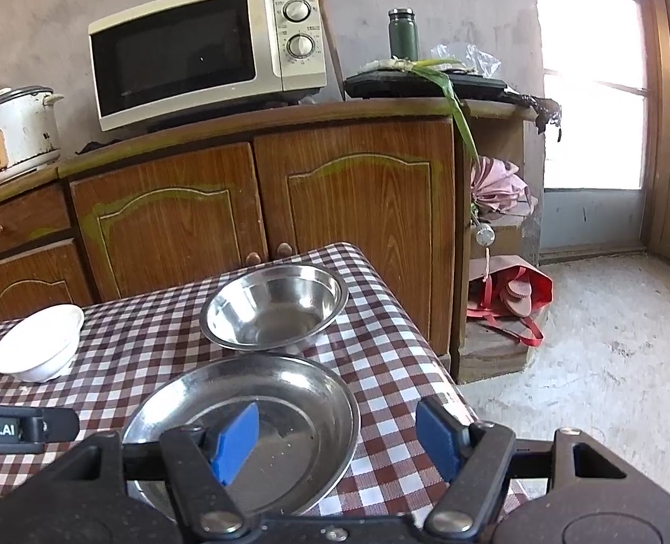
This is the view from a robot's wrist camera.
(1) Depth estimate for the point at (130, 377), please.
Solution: 0.403 m
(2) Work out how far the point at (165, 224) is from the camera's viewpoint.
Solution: 0.686 m
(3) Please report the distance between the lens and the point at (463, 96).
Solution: 0.689 m
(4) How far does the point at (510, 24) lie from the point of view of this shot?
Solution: 1.047 m
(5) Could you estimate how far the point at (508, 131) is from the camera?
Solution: 1.108 m
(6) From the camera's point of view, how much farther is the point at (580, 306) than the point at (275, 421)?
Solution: 0.898 m
